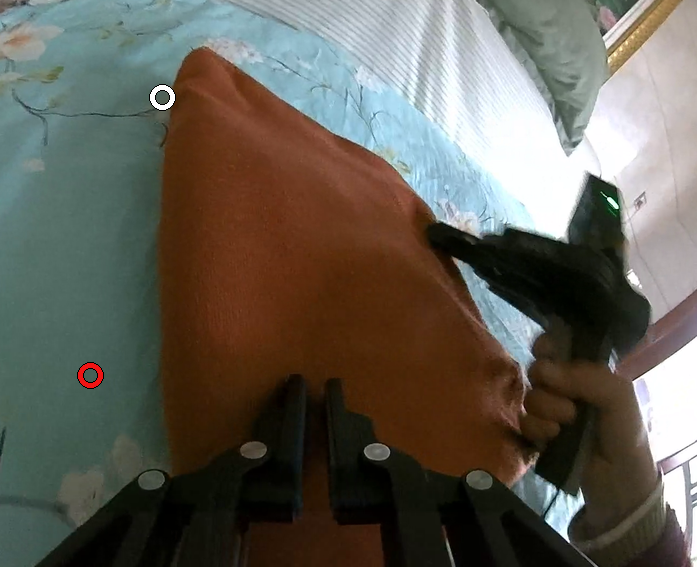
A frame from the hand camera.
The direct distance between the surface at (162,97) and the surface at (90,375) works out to twenty-one centimetres.
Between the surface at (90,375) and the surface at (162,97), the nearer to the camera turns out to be the surface at (90,375).
